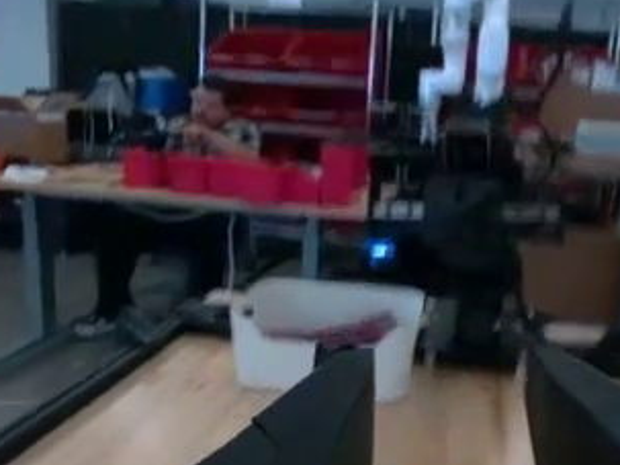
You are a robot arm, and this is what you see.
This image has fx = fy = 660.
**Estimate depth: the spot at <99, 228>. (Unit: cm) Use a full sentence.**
The spot at <99, 228> has a depth from the camera of 324.5 cm.

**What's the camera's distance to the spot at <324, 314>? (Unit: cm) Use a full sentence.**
Measured from the camera, the spot at <324, 314> is 78.9 cm away.

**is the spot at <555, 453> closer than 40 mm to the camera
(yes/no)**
No.

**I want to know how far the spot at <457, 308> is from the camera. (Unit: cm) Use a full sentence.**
The depth of the spot at <457, 308> is 78.2 cm.

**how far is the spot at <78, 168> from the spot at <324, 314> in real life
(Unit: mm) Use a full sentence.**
The vector from the spot at <324, 314> to the spot at <78, 168> has a length of 2386 mm.

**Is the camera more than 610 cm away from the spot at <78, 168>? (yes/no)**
No.

